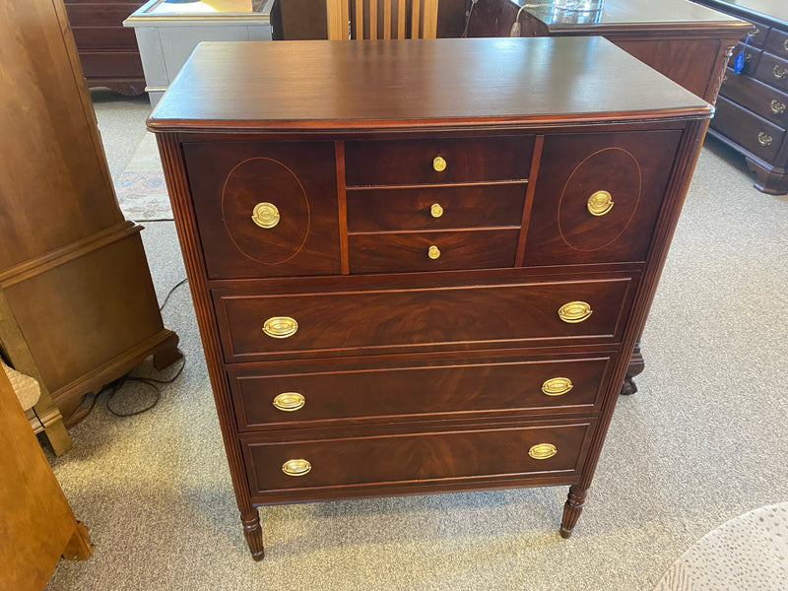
- please estimate depth for the large wide drawer at (420,317)
Use feet. Return JSON.
- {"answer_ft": 4.7}
- wondering how long the large wide drawer at (420,317) is
Use feet. Return JSON.
- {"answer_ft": 2.4}
- So how long's the wooden chest top surface at (416,85), in feet? Return JSON.
- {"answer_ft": 3.0}
